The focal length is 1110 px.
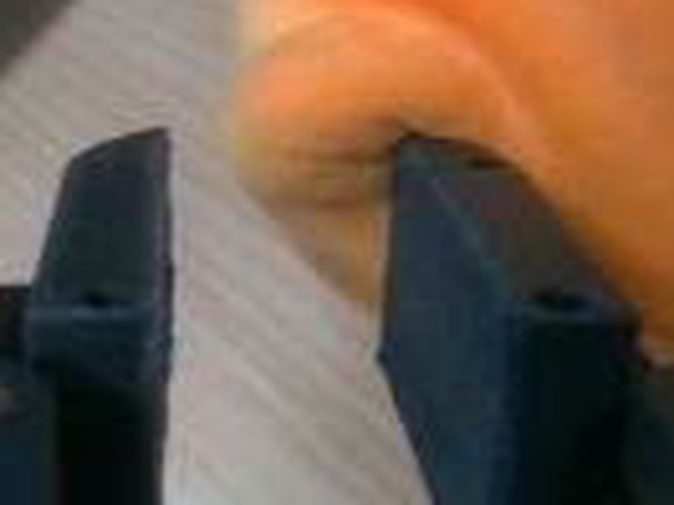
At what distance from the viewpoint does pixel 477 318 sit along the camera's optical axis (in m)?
0.087

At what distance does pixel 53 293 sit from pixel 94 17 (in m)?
0.164

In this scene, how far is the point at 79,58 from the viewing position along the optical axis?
0.228m

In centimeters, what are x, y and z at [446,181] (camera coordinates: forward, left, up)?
(10.3, -1.0, 0.7)

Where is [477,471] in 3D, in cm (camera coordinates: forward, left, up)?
(8.6, -1.0, -1.6)

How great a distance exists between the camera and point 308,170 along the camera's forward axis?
0.133m

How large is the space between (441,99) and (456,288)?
39mm

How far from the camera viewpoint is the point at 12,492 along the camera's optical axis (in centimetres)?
6.4

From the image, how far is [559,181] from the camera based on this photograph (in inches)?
5.05

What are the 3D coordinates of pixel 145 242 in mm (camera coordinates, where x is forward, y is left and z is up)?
(88, 15, 1)

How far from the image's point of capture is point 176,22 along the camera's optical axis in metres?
0.227

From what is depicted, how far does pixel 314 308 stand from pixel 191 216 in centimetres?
3.0

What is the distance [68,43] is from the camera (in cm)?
23.0

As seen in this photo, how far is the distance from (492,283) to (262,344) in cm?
11.5

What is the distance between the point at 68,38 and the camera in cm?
23.0

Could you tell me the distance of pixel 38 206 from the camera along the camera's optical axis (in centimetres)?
21.5
